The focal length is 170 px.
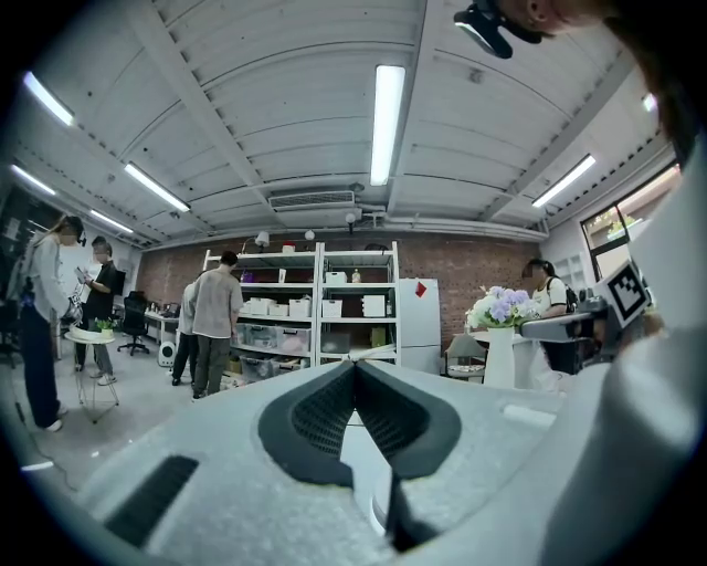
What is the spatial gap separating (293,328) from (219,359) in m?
0.863

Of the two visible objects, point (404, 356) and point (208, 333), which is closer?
point (208, 333)

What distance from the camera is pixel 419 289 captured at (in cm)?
198.0

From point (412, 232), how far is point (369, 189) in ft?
3.623

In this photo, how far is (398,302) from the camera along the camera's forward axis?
1899 millimetres

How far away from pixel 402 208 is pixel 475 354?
2477 mm

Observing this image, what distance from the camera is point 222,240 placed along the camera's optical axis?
115.68 inches

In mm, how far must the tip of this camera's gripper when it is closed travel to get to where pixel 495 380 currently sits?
498

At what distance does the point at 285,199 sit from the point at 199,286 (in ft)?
5.201

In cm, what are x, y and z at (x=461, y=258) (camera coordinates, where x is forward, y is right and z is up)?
(271.0, 196.7, 34.5)

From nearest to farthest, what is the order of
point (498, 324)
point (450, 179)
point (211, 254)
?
point (498, 324), point (450, 179), point (211, 254)

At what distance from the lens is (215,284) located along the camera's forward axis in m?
1.388

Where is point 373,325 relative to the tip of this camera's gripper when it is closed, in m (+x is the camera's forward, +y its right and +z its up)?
(2.310, 0.307, -0.671)

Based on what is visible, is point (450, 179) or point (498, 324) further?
point (450, 179)

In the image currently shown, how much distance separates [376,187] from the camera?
2270 millimetres

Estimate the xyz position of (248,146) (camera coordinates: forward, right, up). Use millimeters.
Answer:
(1458, -1225, 1530)

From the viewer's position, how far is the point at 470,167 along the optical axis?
5.582ft

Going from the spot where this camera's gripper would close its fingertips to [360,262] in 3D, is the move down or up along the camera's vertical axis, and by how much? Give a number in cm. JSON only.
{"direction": "up", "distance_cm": 27.1}

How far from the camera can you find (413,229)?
8.752 ft

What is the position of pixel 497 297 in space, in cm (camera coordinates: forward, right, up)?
(37.6, 40.3, -5.8)

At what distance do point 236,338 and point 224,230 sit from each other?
7.919ft

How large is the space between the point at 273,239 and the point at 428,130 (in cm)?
288.6

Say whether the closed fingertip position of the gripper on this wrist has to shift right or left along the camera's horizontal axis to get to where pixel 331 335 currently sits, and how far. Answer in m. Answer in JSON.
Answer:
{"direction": "left", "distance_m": 0.255}

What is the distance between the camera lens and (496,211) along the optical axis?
2.260 metres

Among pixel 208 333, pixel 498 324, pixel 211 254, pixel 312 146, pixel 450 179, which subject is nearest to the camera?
pixel 498 324

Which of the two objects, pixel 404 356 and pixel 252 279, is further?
pixel 252 279

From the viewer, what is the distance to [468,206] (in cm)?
249.4
